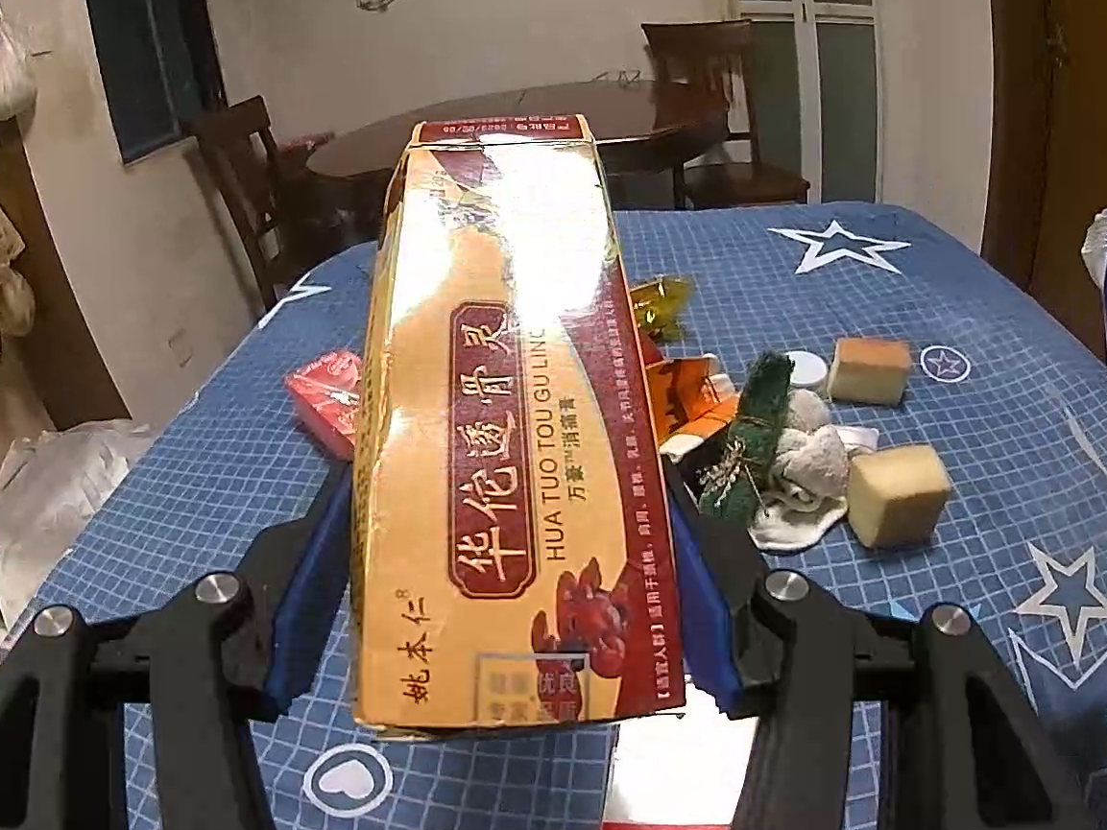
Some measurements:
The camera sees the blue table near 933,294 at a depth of 40.9 centimetres.
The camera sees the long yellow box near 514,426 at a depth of 10.2 centimetres.
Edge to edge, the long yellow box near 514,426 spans 5.2 centimetres.
